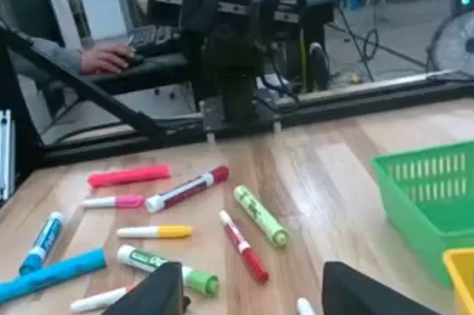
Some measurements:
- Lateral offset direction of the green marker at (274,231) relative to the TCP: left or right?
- right
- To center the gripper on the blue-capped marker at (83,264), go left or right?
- left
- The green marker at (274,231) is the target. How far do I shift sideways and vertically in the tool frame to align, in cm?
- 5.3 centimeters to the right, then 13.0 centimeters down
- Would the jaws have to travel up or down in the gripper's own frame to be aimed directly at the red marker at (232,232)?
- down
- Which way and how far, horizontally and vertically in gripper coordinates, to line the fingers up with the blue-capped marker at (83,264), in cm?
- 13.3 centimeters to the left, then 16.5 centimeters down
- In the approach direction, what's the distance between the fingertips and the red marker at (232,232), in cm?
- 32.8 centimeters
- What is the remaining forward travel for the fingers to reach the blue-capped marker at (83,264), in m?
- 0.308 meters
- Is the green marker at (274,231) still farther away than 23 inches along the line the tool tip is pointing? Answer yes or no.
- no
